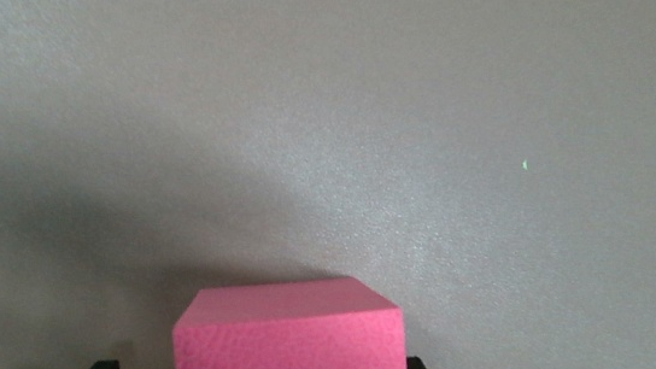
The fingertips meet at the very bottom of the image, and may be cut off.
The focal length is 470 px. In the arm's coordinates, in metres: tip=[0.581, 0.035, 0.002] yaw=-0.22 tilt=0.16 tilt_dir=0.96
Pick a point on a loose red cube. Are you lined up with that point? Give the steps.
Loose red cube: at (288, 368)
Going straight down, the gripper lands at: (260, 364)
Gap right in the picture ≈ 0.007 m
Gap up in the picture ≈ 0.014 m
Picture right, in the arm's axes = (cos(yaw), sin(yaw)) = (cos(-0.22), sin(-0.22)) = (0.976, -0.218)
Picture up, in the arm's axes = (-sin(yaw), cos(yaw)) = (0.218, 0.976)
Move = gap right · picture right + gap up · picture up = 0.007 · (0.976, -0.218) + 0.014 · (0.218, 0.976) = (0.010, 0.012) m
Goal = tip + move = (0.581, 0.035) + (0.010, 0.012) = (0.591, 0.047) m
Distance to move = √(0.010² + 0.012²) = 0.016 m
Lined up (within 0.02 m)? 0.016 < 0.02, so yes
